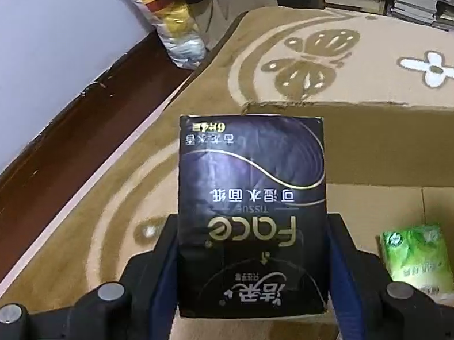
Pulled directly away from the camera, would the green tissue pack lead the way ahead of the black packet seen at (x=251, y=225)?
yes
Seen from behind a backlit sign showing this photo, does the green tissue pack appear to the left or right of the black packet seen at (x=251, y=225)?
left
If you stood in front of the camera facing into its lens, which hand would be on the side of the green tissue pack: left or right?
left
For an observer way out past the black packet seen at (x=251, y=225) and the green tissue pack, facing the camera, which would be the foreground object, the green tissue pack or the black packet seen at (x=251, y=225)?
the green tissue pack
